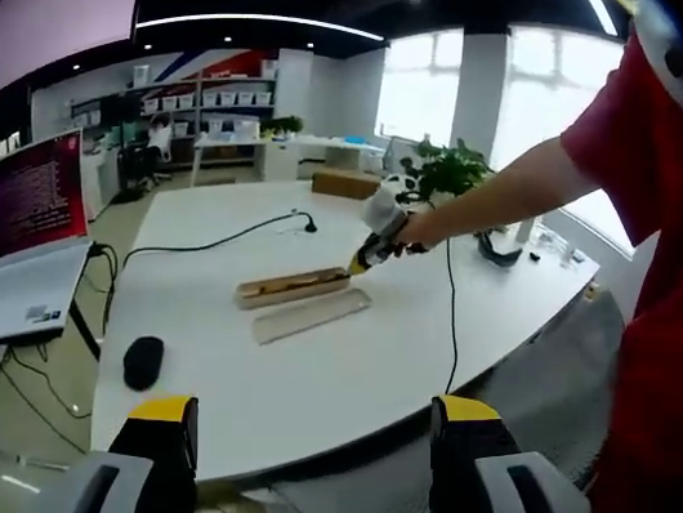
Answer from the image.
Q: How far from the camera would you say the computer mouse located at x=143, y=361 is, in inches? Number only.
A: 11.8
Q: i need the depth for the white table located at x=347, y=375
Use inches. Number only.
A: 15.2
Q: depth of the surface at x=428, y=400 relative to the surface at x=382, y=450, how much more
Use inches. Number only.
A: 2.9
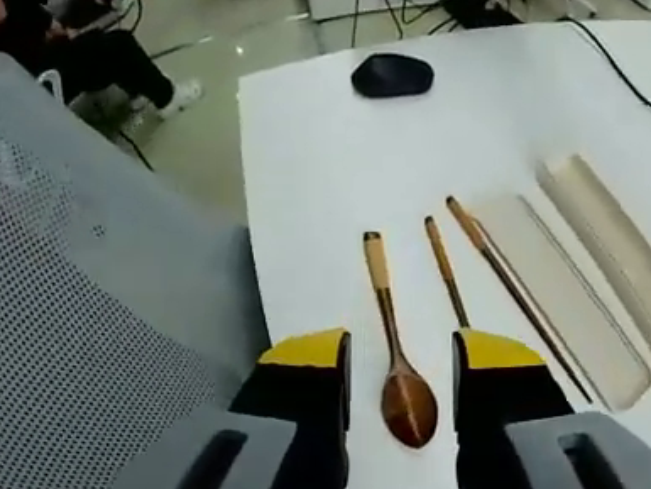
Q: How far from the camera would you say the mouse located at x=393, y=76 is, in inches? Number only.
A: 15.0
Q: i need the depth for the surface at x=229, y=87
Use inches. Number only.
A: 64.1
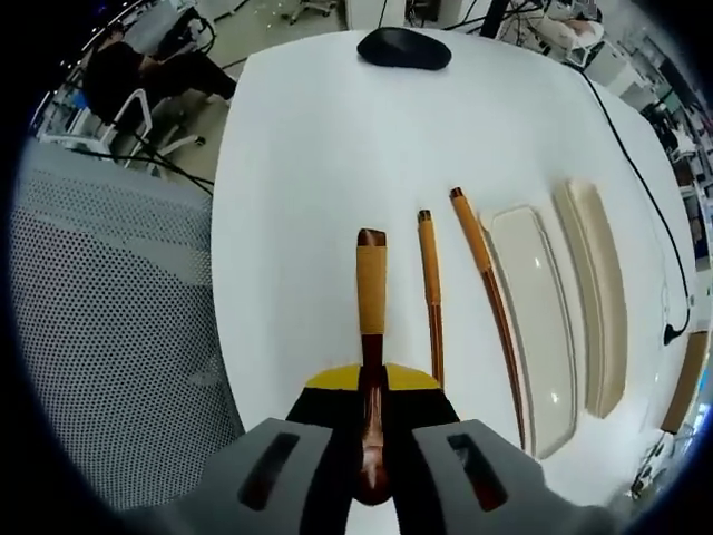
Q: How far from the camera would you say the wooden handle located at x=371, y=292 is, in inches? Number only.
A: 4.9
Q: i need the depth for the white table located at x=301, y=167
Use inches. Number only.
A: 6.5
